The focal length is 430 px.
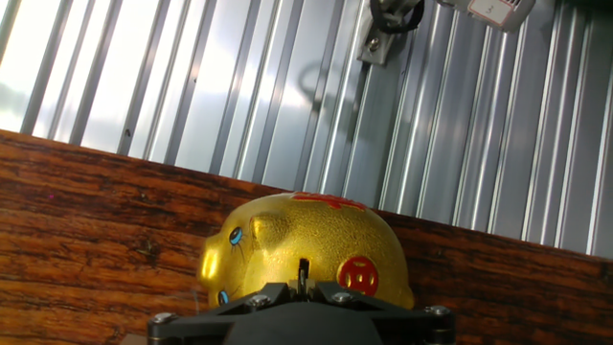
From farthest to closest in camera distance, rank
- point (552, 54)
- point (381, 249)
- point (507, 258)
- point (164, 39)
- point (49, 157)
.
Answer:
point (552, 54)
point (507, 258)
point (164, 39)
point (49, 157)
point (381, 249)

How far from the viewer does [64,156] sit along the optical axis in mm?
371

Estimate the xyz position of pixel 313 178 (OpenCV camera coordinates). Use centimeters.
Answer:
(0.4, 1.0, 41.2)

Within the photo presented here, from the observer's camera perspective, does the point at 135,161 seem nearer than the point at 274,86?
Yes

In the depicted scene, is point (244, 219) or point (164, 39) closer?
point (244, 219)

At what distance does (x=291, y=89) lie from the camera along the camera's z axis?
0.416 meters

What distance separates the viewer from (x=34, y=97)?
373 millimetres

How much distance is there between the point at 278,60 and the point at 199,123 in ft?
0.314

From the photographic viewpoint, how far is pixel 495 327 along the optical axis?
1.411 feet

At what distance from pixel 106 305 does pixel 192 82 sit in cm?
20.7

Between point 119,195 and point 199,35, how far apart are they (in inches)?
6.39

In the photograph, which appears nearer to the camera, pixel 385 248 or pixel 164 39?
pixel 385 248

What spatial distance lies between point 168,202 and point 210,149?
2.35 inches

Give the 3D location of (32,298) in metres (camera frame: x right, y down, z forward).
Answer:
(-0.228, 0.107, 0.357)

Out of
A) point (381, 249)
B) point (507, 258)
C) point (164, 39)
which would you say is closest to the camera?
point (381, 249)

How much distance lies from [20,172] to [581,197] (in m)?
0.542

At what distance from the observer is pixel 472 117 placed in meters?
0.449

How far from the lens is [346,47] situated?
43.0 cm

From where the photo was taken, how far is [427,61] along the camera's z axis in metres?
0.445

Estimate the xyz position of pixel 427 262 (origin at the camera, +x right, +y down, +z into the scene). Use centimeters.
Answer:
(11.5, 9.1, 42.3)

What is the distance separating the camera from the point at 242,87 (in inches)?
16.04

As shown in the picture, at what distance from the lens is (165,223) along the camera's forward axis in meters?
0.382

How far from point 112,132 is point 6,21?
131 millimetres
